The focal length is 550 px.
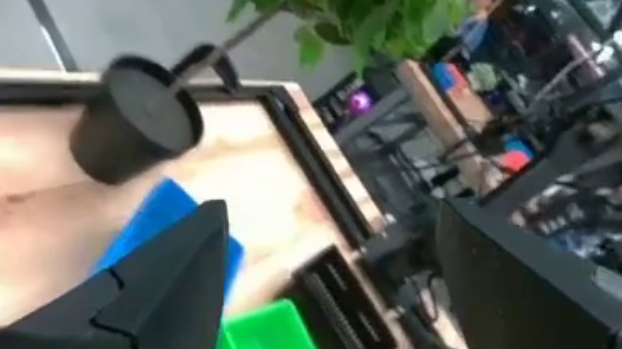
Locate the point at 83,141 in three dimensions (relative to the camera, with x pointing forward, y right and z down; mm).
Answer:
(529, -227, -33)

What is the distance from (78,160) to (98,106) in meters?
0.07

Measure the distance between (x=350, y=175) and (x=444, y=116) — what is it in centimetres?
110.6

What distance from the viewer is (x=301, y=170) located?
0.92 meters

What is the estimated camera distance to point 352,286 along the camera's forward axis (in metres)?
0.73

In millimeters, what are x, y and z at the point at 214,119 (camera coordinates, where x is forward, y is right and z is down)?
(790, -143, -81)

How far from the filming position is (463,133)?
2069 millimetres

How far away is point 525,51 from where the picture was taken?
4.60 meters

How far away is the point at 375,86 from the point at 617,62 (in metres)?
2.61

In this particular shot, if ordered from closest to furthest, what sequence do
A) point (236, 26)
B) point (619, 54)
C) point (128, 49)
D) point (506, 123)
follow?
point (506, 123)
point (128, 49)
point (236, 26)
point (619, 54)

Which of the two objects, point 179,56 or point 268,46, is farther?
point 268,46

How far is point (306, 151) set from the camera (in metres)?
0.94

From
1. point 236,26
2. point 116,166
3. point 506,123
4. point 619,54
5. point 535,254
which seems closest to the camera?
point 535,254

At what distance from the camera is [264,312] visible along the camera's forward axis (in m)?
0.54

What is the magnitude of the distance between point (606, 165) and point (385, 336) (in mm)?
341

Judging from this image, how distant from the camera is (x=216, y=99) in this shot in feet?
2.68

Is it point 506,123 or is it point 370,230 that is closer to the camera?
point 370,230

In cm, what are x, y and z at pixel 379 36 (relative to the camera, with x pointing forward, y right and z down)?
(41.2, 5.1, -10.6)

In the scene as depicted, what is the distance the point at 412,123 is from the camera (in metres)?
3.20

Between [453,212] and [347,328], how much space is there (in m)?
0.60

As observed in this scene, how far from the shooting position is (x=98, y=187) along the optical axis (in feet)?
1.80

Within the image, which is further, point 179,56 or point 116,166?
point 179,56

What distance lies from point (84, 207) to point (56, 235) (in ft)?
0.16
